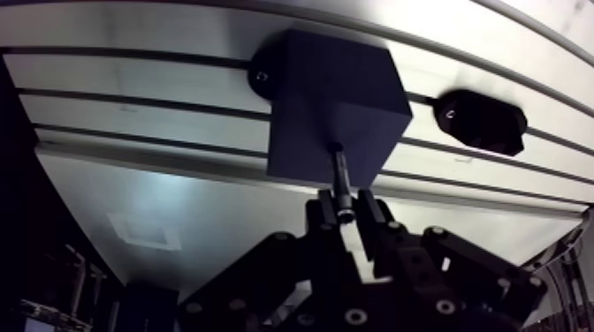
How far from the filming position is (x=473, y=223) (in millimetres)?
399

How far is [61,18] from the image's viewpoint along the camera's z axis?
19.9 centimetres

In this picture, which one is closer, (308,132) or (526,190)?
(308,132)

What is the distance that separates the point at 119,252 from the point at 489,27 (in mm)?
584

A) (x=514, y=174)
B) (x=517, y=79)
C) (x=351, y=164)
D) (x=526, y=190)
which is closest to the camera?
(x=351, y=164)

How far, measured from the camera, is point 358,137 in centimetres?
19.7

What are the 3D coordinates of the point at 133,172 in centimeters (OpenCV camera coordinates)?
(-15.7, 0.3, 32.9)

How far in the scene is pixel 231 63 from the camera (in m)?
0.244

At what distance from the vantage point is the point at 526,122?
25.6 cm

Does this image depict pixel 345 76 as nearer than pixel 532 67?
Yes

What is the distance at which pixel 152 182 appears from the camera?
13.50 inches

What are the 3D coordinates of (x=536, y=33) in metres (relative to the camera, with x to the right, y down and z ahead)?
(0.195, -0.106, 0.193)

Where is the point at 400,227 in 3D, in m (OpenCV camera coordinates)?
(0.049, 0.024, 0.135)

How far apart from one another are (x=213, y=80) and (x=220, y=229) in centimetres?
22.4

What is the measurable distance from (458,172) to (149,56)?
1.053 feet

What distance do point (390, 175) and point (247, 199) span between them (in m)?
0.155

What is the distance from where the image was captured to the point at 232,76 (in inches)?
9.85

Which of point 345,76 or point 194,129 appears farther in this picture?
point 194,129

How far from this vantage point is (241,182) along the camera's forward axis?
338 mm

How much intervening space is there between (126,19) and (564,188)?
1.774 feet

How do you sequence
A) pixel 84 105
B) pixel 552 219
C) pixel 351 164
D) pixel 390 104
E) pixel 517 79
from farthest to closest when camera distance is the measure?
1. pixel 552 219
2. pixel 84 105
3. pixel 517 79
4. pixel 351 164
5. pixel 390 104

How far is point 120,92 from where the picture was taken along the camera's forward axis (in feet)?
0.856

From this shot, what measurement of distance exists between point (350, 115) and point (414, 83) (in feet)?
0.322
